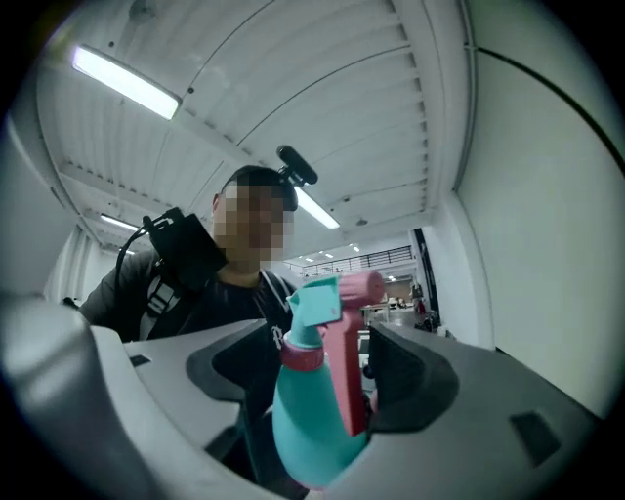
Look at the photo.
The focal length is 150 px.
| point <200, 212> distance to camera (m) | 2.3 |
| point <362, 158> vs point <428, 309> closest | point <362, 158> |
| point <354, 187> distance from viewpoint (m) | 2.1 |
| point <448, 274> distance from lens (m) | 2.2 |
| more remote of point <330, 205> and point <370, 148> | point <330, 205> |
